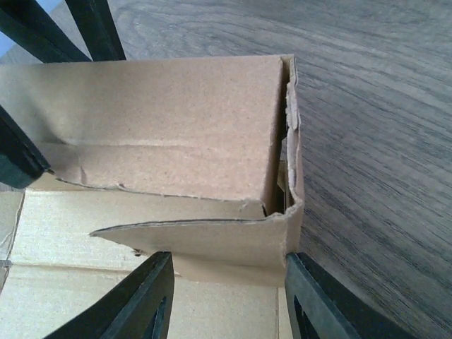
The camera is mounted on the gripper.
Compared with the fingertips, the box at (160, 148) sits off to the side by 20 mm to the left.
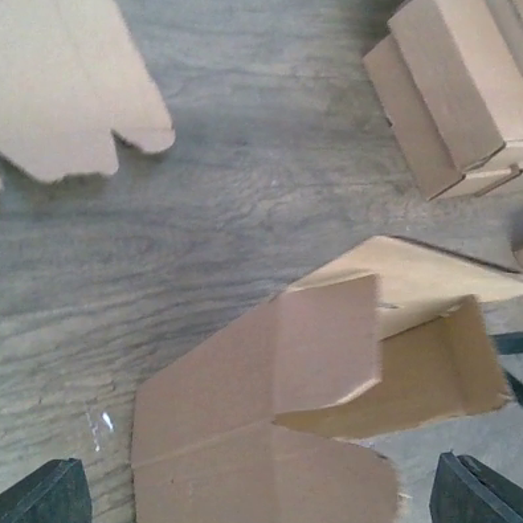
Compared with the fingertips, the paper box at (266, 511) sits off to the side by 2 mm to the right.
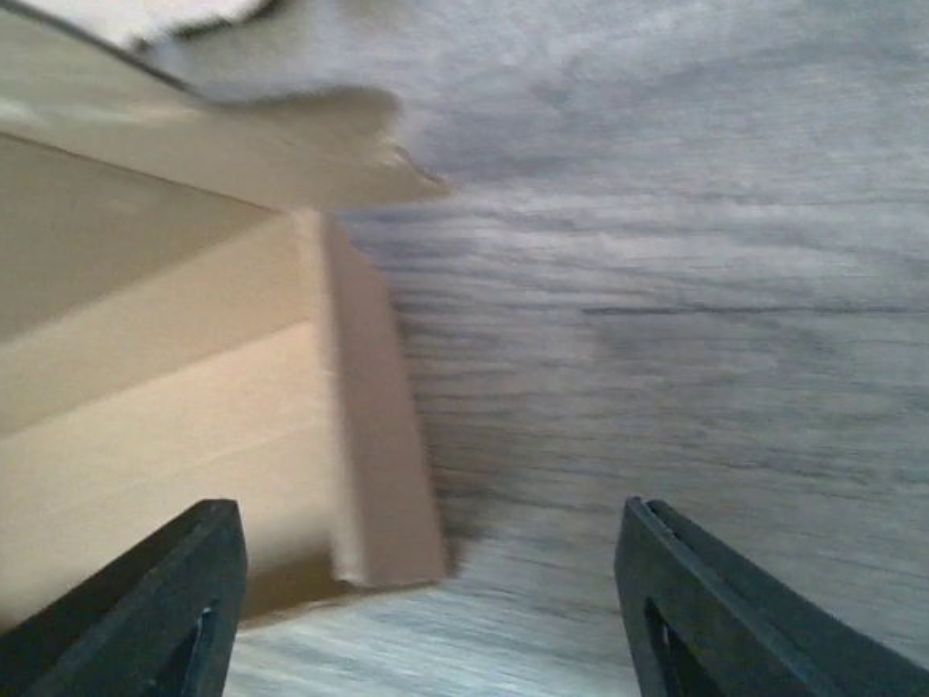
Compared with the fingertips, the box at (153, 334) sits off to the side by 85 mm to the left.
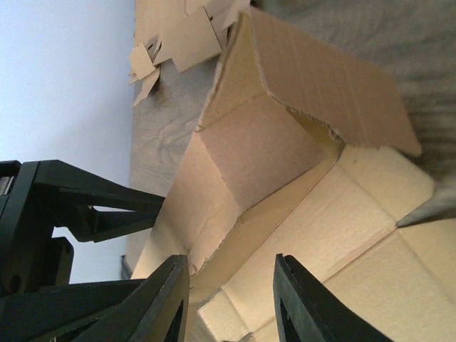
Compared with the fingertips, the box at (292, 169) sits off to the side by 23 mm to the right.
